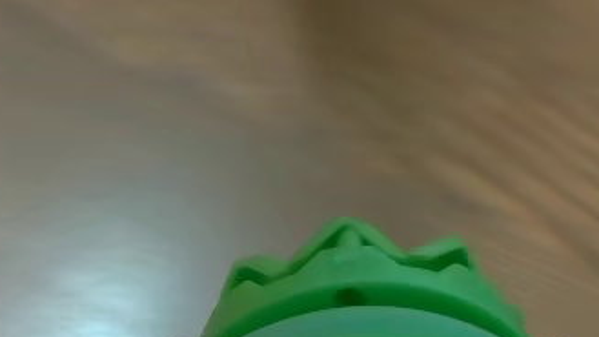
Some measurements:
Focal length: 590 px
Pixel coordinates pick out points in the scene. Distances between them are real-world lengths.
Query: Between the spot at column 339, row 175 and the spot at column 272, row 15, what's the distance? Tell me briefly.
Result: They're about 3.1 inches apart.
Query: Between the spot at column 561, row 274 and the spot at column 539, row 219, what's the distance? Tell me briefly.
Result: They're about 1.3 inches apart.
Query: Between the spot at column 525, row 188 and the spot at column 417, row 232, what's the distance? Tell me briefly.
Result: They're about 2.3 inches apart.
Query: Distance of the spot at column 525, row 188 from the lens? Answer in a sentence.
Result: The camera is 11.3 inches from the spot at column 525, row 188.
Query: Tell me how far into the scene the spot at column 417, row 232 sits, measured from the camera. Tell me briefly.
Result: Looks like 11.1 inches.
